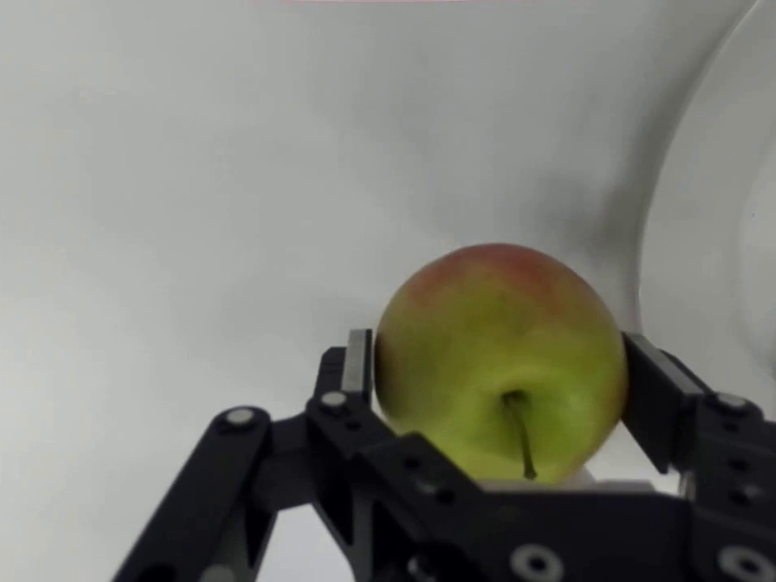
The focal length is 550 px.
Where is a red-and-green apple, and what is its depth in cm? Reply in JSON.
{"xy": [503, 358], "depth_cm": 13.3}
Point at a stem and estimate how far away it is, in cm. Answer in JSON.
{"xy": [513, 397], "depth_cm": 14.0}
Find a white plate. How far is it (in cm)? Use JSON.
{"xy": [775, 156], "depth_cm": 20.6}
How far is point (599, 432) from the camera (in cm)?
14.0
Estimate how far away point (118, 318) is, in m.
0.232
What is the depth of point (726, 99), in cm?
19.5
